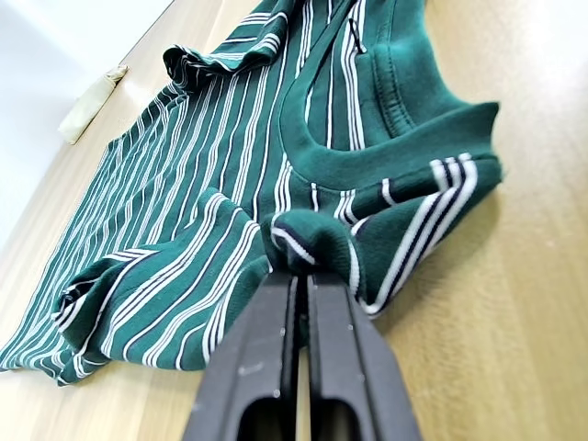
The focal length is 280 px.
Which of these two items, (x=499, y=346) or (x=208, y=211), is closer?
(x=499, y=346)

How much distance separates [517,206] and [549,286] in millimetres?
27

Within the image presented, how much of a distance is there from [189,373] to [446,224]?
0.14 metres

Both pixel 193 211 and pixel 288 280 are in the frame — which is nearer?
pixel 288 280

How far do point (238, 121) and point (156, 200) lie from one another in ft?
0.35

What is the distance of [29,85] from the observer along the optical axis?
0.68 metres

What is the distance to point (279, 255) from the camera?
9.2 centimetres

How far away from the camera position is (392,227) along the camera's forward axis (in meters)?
0.09

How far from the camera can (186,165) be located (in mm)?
260

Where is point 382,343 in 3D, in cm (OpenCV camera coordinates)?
(1.8, 2.3, 6.0)

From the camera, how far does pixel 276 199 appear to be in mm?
149

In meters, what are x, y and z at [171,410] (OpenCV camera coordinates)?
(-0.068, 0.093, 0.151)

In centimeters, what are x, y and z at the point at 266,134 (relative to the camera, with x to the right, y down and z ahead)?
(-2.1, -7.3, 19.4)

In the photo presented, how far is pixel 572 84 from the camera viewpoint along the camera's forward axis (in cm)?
9.7

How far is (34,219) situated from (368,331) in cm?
74.0

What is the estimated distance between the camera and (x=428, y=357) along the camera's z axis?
3.48 inches

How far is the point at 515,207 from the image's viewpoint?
0.09 meters

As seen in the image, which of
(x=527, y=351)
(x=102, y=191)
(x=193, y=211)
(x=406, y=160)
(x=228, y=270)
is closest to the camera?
(x=527, y=351)

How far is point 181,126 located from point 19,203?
63.8cm

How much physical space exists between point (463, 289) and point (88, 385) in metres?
0.26

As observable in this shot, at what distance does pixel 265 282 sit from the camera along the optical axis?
0.08 meters

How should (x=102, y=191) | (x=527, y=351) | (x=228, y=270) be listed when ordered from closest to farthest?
(x=527, y=351), (x=228, y=270), (x=102, y=191)
